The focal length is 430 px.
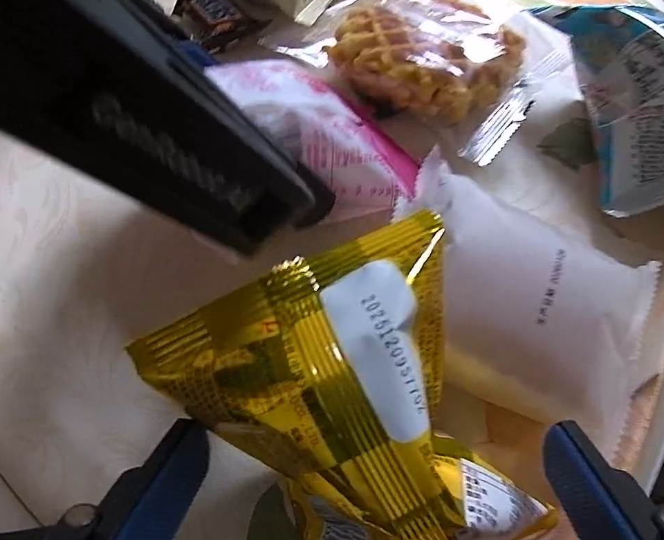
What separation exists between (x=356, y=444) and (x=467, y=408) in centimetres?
6.6

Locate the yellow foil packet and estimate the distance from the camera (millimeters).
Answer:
[345, 410], 81 millimeters

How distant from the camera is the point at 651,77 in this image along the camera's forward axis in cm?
13.5

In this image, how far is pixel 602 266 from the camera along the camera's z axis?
12.2 centimetres

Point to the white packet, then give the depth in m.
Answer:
(545, 291), 0.115 m

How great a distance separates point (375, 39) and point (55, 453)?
21.3 cm

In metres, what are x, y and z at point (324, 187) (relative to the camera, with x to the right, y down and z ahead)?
(-0.003, -0.029, 0.146)

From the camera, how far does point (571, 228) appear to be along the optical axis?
15.9 cm

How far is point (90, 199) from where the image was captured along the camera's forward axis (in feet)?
0.554

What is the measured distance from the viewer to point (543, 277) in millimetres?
117

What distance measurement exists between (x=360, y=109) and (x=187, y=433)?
0.143 m

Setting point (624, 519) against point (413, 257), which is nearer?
point (624, 519)

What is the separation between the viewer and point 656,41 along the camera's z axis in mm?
128

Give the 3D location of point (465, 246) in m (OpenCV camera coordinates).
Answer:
(0.040, -0.008, 0.124)

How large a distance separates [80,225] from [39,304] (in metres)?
0.039

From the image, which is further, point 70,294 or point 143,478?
point 70,294

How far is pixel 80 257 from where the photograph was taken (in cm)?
15.8

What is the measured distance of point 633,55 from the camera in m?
0.138

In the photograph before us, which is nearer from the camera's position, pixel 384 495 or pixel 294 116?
pixel 384 495
